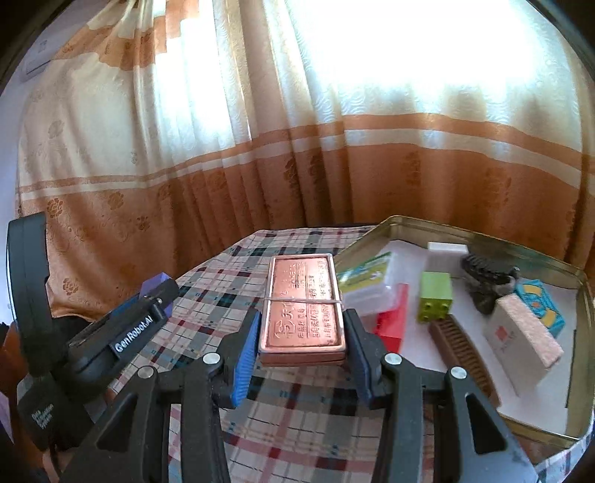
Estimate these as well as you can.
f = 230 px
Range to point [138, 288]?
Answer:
Around 35.4 in.
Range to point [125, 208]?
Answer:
Around 32.0 in.
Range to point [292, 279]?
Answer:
Around 5.2 in.
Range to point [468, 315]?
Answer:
Around 6.8 in.
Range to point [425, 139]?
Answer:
Around 12.7 in.
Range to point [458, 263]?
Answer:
Around 8.1 in.
